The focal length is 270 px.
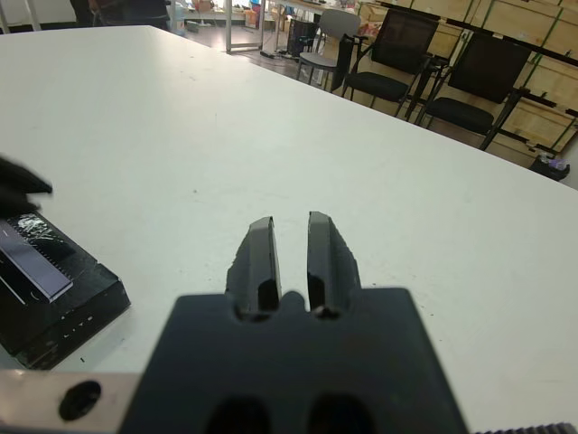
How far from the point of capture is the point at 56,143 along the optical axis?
0.27 metres

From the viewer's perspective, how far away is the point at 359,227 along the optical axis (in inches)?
10.34

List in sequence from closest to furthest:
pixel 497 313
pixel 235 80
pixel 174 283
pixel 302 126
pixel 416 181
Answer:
pixel 174 283 < pixel 497 313 < pixel 416 181 < pixel 302 126 < pixel 235 80

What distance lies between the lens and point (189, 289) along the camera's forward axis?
17.7 centimetres

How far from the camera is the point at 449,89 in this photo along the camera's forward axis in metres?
2.17

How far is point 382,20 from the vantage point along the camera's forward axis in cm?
235.1

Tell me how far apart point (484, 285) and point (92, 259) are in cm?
29.4

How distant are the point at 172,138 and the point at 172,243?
17.6 cm

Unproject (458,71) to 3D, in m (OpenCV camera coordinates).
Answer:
(1.226, -1.229, 2.041)

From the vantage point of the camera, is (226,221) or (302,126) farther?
(302,126)

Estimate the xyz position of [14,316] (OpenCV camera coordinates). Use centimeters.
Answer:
(-13.2, 3.9, 12.0)

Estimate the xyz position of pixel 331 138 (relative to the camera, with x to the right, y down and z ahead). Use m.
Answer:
(0.050, -0.141, 0.405)

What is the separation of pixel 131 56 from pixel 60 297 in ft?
1.93

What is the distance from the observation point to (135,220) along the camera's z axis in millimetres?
214

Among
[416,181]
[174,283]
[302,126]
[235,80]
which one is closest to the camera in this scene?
[174,283]

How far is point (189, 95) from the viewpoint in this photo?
0.43m

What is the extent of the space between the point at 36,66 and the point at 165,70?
7.78 inches

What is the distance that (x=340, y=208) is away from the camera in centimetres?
28.0

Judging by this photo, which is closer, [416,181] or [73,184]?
[73,184]

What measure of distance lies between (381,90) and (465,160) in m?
1.88

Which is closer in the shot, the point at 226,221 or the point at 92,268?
the point at 92,268

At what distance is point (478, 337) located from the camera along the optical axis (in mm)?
193

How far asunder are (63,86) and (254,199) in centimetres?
35.8
